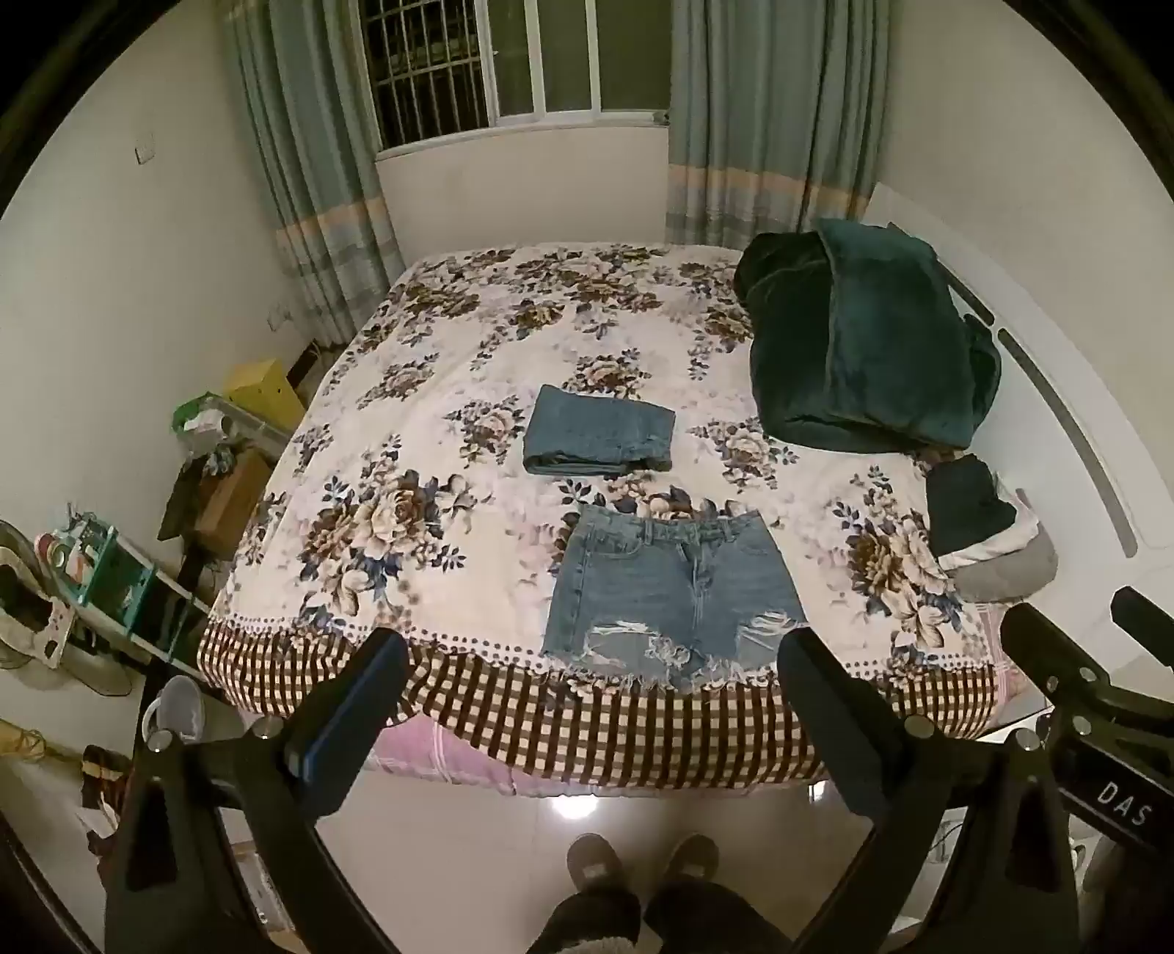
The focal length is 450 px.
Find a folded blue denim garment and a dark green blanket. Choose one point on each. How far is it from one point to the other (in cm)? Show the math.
Folded blue denim garment: at (599, 431), depth ≈ 102.0 cm
Dark green blanket: at (866, 346), depth ≈ 88.1 cm
Difference across the image ≈ 67.4 cm
Depth difference = 102.0 − 88.1 = 13.9 cm
Distance = √(difference across the image² + depth difference²) = √(67.4² + 13.9²) = 68.8 cm
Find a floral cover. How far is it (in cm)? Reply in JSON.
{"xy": [456, 412], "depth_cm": 112.8}
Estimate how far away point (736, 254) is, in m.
1.604
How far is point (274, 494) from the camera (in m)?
1.032
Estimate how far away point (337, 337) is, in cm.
225.4
